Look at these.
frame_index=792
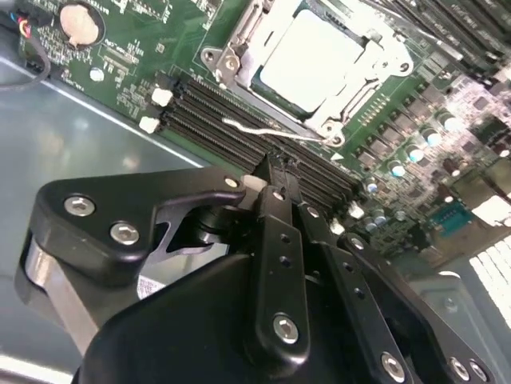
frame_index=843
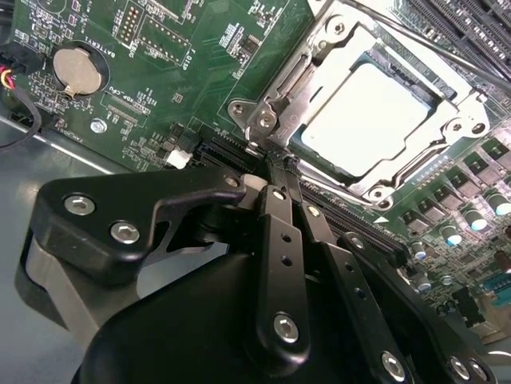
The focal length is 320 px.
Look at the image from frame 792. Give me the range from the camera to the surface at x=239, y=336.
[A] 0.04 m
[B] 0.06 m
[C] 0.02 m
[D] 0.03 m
[B] 0.06 m
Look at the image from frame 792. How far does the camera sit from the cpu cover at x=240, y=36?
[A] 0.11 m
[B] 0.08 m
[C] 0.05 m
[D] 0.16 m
[D] 0.16 m
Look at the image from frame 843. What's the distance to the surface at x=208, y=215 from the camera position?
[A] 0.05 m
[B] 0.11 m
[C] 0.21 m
[B] 0.11 m
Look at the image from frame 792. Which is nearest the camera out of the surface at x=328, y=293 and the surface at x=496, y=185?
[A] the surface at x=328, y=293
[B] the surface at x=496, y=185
[A] the surface at x=328, y=293
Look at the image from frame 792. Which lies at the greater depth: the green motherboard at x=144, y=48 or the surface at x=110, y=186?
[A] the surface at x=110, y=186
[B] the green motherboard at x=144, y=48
[B] the green motherboard at x=144, y=48
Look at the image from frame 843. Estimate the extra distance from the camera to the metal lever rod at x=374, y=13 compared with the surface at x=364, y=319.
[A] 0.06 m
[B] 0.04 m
[B] 0.04 m
